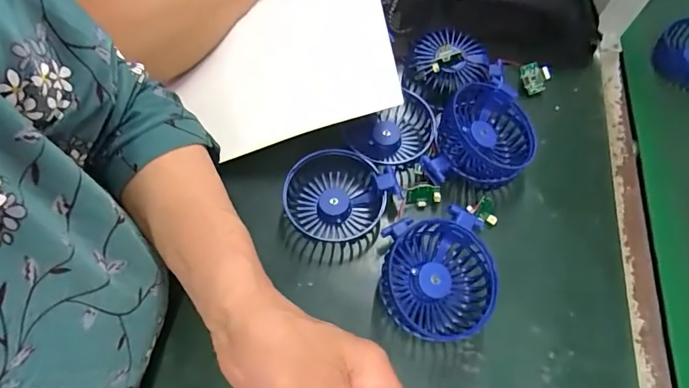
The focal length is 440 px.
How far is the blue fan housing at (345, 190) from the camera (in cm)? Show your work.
Opposite edges: (283, 183), (396, 183)
Physical span ≈ 10.3 cm
Span in pixels = 396 - 283 = 113 px
Depth = focal length * physical span / span in pixels = 440 * 10.3 / 113 = 40.1 cm
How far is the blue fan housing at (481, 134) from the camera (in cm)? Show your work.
Opposite edges: (487, 82), (488, 186)
Physical span ≈ 9.8 cm
Span in pixels = sqrt((488 - 487)^2 + (186 - 82)^2) = 104 px
Depth = focal length * physical span / span in pixels = 440 * 9.8 / 104 = 41.5 cm
